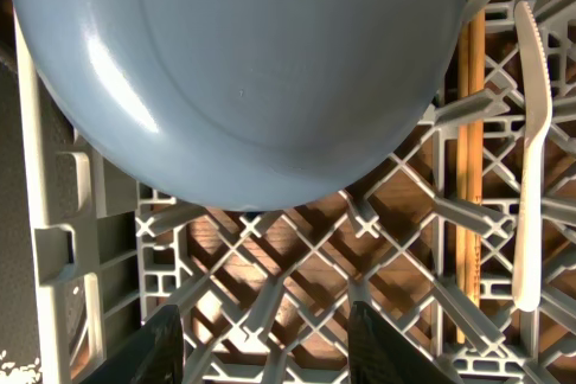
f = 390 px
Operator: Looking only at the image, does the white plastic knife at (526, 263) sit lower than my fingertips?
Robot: Nope.
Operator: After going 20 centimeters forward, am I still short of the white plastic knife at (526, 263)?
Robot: nope
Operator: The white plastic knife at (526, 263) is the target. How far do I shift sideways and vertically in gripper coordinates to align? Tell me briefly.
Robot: Move 14.7 centimeters right and 5.3 centimeters down.
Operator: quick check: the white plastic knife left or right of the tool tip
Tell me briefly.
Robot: Right, no doubt.
